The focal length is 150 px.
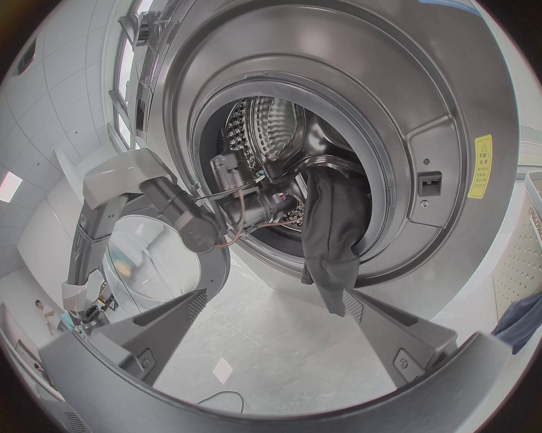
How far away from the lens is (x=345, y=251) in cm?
18.5

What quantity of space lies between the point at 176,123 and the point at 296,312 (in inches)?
23.56

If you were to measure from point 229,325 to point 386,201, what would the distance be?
63.4 centimetres

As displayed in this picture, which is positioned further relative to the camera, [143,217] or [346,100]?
[143,217]

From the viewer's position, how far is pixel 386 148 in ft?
0.299

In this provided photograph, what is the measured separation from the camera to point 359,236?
17.5 cm

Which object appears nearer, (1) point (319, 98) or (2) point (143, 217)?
(1) point (319, 98)

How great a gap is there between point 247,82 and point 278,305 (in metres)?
0.599

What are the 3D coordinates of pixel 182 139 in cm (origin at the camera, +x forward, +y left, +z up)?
(22.4, 16.0, 13.9)

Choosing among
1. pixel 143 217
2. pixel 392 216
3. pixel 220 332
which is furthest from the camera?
pixel 220 332

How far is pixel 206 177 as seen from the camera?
27.3 cm

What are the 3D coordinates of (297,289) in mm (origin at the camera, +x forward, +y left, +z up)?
(418, -80, -221)

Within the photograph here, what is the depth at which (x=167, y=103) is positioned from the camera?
16.3 cm

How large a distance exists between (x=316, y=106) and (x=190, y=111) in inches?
7.11

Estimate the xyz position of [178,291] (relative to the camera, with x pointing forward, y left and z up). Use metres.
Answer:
(0.334, 0.250, -0.202)

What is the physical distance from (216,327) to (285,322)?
296 millimetres

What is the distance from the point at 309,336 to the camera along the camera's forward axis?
0.362m

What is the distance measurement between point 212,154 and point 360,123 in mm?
245

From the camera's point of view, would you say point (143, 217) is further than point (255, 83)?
Yes

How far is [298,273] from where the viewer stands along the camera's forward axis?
0.350 meters

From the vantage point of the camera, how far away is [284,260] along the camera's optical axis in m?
0.355

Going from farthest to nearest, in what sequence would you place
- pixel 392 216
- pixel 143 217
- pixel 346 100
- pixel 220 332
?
pixel 220 332 > pixel 143 217 > pixel 392 216 > pixel 346 100

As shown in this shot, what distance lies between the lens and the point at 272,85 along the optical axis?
9.8 cm
